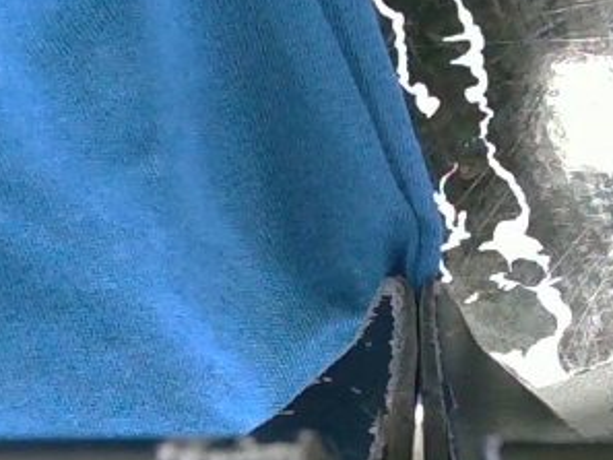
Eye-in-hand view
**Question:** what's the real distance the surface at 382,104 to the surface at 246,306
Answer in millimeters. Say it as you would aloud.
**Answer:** forty-three millimetres

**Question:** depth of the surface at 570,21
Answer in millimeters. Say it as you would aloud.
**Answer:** one hundred twenty-two millimetres

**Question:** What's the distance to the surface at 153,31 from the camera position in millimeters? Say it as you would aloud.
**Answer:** one hundred twenty-five millimetres

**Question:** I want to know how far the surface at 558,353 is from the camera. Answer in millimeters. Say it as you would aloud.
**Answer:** one hundred fifty-four millimetres

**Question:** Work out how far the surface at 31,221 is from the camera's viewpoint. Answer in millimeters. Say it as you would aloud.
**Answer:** one hundred forty-four millimetres

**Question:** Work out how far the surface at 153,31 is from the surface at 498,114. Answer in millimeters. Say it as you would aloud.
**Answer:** fifty-six millimetres

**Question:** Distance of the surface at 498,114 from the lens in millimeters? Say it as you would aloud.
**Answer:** one hundred thirty-one millimetres

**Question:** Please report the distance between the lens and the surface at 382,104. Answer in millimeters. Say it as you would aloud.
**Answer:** one hundred thirty-one millimetres

